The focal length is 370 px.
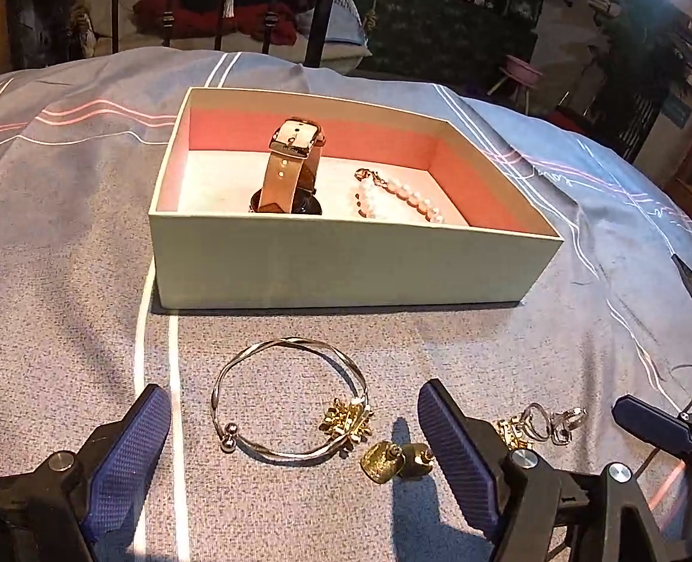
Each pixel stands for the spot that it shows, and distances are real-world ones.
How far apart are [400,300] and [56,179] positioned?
0.216 m

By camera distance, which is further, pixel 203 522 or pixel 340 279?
pixel 340 279

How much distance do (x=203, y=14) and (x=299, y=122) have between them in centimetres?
123.2

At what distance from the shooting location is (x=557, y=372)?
171 millimetres

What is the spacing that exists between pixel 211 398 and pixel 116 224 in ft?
0.344

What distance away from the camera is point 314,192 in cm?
21.5

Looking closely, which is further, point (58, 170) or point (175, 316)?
point (58, 170)

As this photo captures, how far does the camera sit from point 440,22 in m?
2.067

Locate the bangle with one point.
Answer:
(290, 402)

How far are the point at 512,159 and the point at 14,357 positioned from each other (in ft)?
1.480

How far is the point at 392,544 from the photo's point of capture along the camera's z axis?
9.8cm

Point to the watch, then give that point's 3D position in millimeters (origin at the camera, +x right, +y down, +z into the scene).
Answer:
[290,162], at (-24, -55, 163)

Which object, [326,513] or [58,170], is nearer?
[326,513]

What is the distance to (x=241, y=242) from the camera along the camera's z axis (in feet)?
0.410

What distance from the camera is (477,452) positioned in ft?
0.255

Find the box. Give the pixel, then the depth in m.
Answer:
[346, 265], 0.146 m

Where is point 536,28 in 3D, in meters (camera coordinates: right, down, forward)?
(1.797, -2.218, 2.392)

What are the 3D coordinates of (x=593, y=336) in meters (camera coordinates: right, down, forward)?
(0.158, 0.033, 0.194)

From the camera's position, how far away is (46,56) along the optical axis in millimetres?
1120

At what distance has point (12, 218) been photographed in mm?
142
